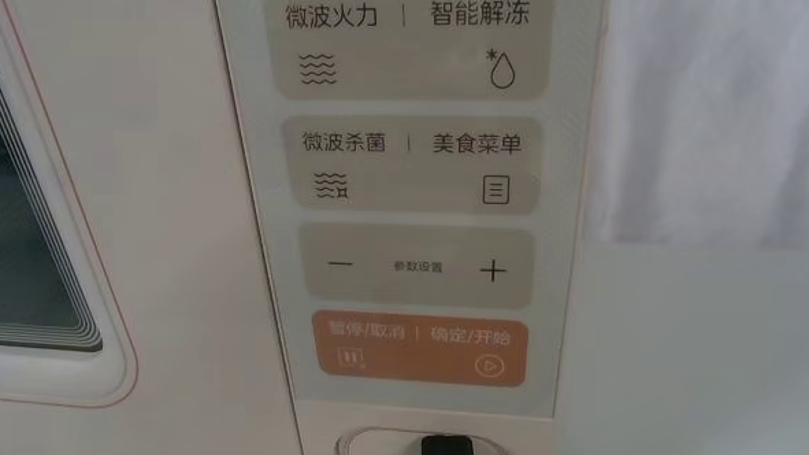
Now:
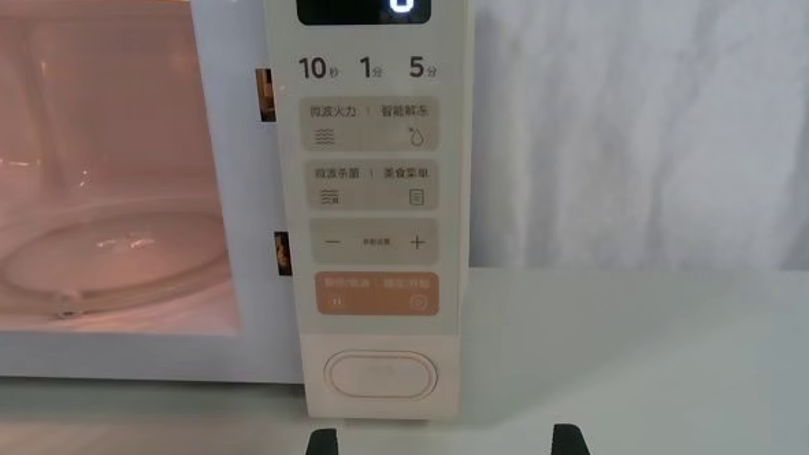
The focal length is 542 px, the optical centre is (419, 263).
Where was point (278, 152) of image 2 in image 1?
[233, 102]
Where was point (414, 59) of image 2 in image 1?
out of view
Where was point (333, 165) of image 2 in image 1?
[336, 127]
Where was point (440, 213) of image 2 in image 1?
[539, 220]
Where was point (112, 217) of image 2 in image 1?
hidden
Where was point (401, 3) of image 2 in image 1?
out of view
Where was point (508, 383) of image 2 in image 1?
[612, 441]
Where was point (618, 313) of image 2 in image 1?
[761, 323]
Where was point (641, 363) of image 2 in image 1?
out of view
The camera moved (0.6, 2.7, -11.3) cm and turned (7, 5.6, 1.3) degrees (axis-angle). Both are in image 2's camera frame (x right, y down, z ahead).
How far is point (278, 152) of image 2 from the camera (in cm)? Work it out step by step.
In image 1: (233, 102)
Lens distortion: small
Corrected for the turn = (233, 102) rotated by (-7, -5.6, -1.3) degrees = (175, 172)
Disparity in x = 175 - 278 = -103 px
Pixels from centre = 175 - 419 = -244 px
Depth = (focal length * move right - pixels from centre * move ahead) / disparity = (542 * 0.6 - (-244) * (-11.3)) / (-103) = (325.2 - 2757.2) / (-103) = -2432 / (-103) = 23.6 cm
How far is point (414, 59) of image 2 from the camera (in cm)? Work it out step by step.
In image 1: out of view, so can't triangulate
Depth ≈ 21.7 cm
